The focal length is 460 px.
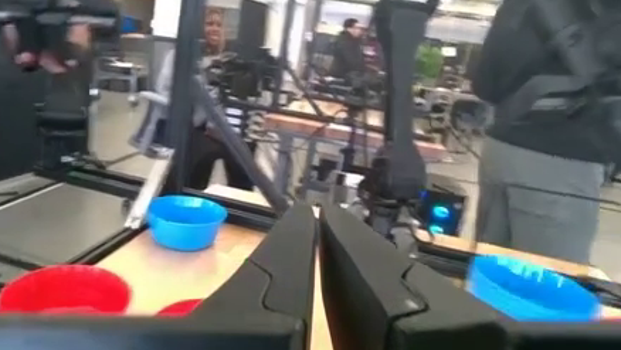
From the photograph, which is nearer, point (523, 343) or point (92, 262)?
point (523, 343)

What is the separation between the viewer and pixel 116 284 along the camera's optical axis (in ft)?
1.35

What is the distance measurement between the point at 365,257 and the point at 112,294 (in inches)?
15.34

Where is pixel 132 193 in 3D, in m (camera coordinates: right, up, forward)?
(-0.270, -0.028, 0.692)

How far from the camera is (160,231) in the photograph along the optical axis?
0.57 metres

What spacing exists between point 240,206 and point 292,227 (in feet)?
2.05

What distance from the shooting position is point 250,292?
0.07 meters

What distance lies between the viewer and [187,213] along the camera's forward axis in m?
0.65

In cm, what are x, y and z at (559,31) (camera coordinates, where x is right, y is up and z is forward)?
(23.9, 13.9, 47.5)

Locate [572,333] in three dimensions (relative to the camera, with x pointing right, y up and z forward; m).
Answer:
(0.021, -0.013, 0.040)

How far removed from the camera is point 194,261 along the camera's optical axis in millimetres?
554

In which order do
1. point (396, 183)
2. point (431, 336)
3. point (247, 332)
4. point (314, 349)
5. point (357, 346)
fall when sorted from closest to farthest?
point (247, 332) → point (431, 336) → point (357, 346) → point (314, 349) → point (396, 183)

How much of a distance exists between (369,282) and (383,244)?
14 mm

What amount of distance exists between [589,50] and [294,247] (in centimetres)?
47.6

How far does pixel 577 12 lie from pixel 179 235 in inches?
18.96

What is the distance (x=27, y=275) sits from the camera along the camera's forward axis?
382 mm

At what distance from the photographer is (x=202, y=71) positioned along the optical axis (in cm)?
64.9

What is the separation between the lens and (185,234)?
0.57 meters

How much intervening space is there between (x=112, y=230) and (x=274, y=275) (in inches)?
24.63

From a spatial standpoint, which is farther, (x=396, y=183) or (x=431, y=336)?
(x=396, y=183)

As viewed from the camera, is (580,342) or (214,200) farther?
(214,200)

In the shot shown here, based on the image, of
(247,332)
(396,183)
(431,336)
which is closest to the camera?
(247,332)

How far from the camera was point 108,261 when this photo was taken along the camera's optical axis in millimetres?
523
